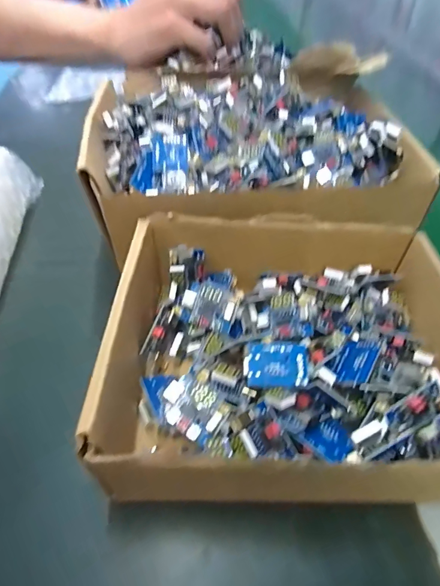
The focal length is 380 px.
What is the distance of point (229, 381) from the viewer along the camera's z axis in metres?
0.17

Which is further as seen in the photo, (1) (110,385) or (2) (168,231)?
(2) (168,231)

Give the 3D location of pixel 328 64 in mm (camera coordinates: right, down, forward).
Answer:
(90, -184, 325)

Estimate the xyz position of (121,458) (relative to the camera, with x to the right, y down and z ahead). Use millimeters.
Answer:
(-31, 54, 118)

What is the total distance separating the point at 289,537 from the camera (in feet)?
0.57

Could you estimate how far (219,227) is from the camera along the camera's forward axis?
0.718 feet

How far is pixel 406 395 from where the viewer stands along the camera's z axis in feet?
0.50

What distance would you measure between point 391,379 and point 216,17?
360 mm

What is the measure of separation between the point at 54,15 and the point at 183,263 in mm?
316

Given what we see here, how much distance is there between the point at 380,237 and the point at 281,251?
58 millimetres

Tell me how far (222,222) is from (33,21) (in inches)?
12.45

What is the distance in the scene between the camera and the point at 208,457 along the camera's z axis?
4.70 inches

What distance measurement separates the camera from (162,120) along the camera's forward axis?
0.26 m

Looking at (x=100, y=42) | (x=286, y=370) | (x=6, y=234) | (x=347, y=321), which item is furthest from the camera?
(x=100, y=42)

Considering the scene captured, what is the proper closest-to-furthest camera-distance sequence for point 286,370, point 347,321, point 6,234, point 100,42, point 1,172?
point 286,370 → point 347,321 → point 6,234 → point 1,172 → point 100,42

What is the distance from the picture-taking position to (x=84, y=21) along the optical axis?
39.1cm

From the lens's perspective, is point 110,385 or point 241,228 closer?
point 110,385

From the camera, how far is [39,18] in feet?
1.27

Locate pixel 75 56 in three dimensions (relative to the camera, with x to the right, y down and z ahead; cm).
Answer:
(-13.9, -22.8, 41.1)

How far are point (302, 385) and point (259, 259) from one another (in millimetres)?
89

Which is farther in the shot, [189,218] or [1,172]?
[1,172]

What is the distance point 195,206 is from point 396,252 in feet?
0.39

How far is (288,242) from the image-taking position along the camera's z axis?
222mm
